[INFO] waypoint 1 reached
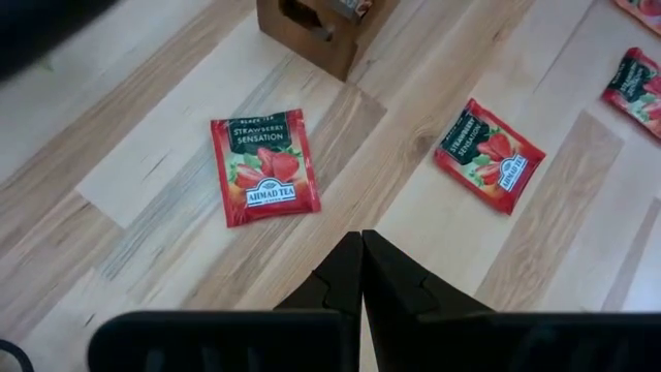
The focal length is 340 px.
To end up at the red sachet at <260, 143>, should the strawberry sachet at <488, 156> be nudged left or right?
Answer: Left
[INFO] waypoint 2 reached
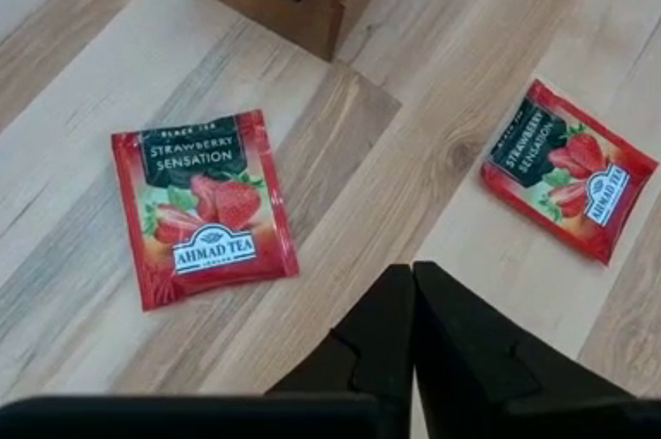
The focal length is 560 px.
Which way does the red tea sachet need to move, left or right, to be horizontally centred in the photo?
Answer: Right
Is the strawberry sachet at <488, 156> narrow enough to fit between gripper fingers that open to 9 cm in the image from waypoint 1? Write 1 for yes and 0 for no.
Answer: 1
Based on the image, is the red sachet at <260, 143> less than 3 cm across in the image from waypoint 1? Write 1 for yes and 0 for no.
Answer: 0
